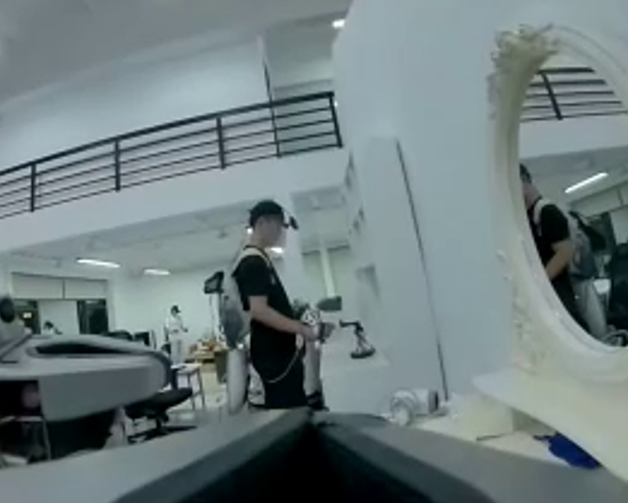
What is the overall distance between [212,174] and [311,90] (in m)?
1.71

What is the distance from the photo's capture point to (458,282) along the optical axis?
1.34 meters

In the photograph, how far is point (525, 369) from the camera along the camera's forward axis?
84.1cm

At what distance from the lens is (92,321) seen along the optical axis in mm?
5553

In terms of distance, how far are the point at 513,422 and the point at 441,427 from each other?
0.619ft

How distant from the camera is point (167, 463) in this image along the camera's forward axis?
0.07 meters

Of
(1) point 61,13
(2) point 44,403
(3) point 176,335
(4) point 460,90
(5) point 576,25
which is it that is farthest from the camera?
(3) point 176,335

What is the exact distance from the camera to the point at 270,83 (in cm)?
454.5

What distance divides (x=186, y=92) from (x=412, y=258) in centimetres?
417.3

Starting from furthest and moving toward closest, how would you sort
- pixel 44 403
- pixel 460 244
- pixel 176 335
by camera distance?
pixel 176 335
pixel 460 244
pixel 44 403

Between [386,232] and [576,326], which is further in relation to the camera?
[386,232]

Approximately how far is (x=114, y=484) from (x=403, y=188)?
6.115 ft

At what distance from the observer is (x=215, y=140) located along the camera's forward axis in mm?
4476

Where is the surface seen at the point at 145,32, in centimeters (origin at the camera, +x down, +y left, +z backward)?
(-290.3, 225.0, -411.2)

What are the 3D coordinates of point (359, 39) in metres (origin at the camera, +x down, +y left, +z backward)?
(-1.326, -0.290, -2.064)

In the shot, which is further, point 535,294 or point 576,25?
point 535,294

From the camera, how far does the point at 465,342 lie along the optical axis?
1.36 metres

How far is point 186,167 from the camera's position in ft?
14.60

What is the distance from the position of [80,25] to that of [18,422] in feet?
18.23

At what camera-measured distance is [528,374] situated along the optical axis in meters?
0.84

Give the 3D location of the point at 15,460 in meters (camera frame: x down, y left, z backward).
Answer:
(0.130, 0.179, -0.167)

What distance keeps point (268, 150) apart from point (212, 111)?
95.1 cm

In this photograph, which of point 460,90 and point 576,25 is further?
point 460,90
